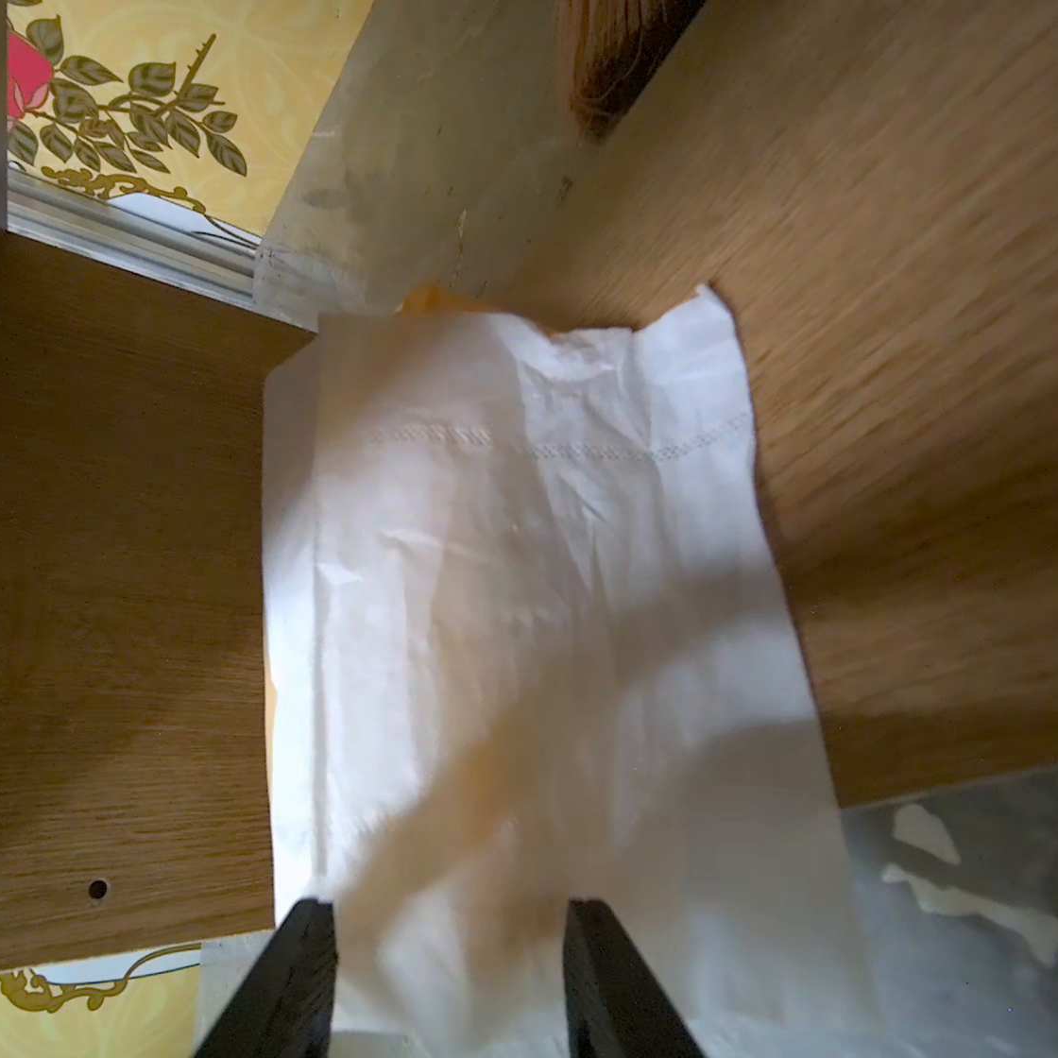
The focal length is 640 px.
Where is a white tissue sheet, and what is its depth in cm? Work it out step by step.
Location: (546, 729)
Edges: (276, 696), (800, 655)
Size in pixels = √((800 − 276)² + (696 − 655)²) = 526 px
Actual size ≈ 8.9 cm
Depth = focal length × actual size ÷ size in pixels = 640 × 8.9 ÷ 526 = 10.8 cm
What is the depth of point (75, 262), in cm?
27.0
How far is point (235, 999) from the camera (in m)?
0.074
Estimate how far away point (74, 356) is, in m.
0.254
